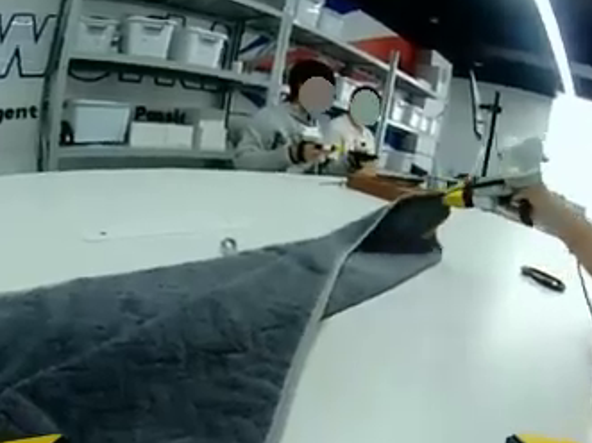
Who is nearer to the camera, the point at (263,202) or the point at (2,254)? the point at (2,254)
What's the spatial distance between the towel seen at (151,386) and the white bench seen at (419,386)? approximately 0.209 meters
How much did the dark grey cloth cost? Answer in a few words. Can't tell from the photo.
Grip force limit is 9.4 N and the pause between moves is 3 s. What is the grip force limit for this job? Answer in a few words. 9.4 N
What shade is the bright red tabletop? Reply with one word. White
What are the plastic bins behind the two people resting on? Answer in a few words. On the metal shelves.
